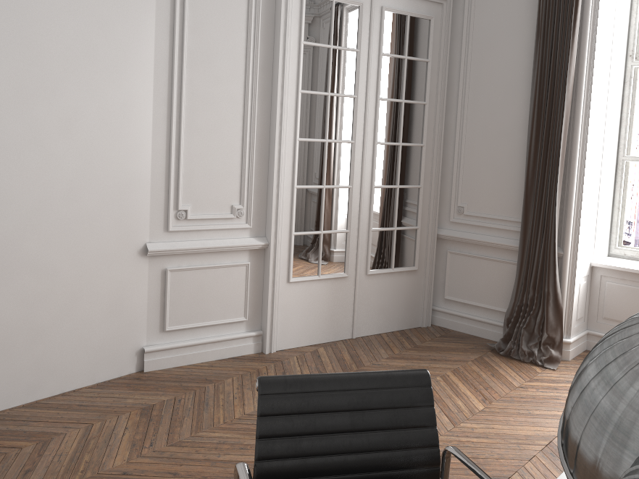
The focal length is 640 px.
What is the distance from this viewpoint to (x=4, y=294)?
134 inches

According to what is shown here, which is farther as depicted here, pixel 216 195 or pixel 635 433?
pixel 216 195

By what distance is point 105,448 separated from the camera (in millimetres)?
3153

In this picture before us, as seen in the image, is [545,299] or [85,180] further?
[545,299]

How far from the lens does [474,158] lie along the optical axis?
5087mm

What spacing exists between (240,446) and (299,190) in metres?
1.87

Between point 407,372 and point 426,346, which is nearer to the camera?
point 407,372

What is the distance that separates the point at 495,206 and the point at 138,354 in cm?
286

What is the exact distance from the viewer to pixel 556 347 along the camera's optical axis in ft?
15.2

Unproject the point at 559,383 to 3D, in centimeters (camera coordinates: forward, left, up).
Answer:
(427, -157, -94)

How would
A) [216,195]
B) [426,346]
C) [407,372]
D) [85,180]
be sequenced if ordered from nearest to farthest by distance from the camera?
[407,372]
[85,180]
[216,195]
[426,346]

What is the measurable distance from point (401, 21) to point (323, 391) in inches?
147

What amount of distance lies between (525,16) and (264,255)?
8.66 feet

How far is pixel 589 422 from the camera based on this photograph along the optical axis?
0.45 metres

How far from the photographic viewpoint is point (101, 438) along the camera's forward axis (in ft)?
10.6

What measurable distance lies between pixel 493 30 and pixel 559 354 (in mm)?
2473

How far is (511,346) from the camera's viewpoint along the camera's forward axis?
473 centimetres

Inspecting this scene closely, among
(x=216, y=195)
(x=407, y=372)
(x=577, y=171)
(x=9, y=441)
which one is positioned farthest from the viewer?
(x=577, y=171)

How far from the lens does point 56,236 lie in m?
3.55

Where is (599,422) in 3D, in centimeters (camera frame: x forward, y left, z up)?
(44, -19, -12)

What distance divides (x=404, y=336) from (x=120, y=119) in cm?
272

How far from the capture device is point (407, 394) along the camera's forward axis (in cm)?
173

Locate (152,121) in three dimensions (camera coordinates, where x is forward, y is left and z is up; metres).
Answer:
(3.90, 1.03, 0.72)
